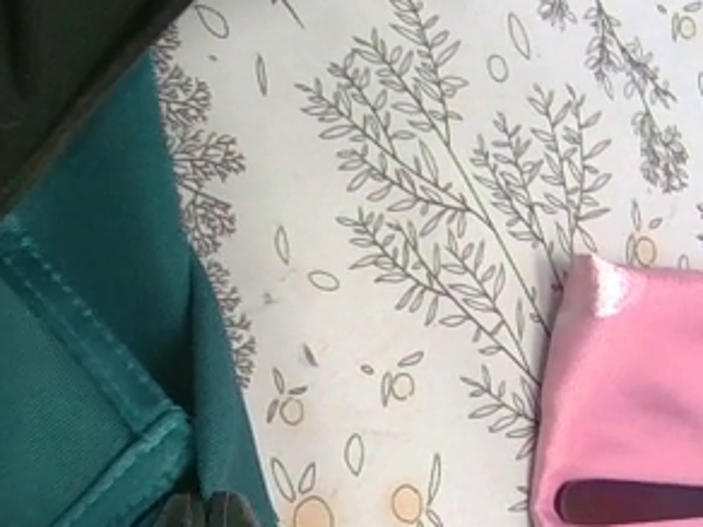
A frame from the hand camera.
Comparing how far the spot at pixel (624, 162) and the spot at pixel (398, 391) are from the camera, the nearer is the spot at pixel (398, 391).
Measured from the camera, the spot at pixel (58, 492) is 14.5 centimetres away.
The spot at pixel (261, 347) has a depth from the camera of 19.9 centimetres.
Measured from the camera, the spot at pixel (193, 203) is 19.7 centimetres away.
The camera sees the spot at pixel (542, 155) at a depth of 24.7 centimetres.
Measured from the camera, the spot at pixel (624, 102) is 26.4 centimetres away.
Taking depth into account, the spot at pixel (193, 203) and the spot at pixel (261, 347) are 3.3 centimetres apart.
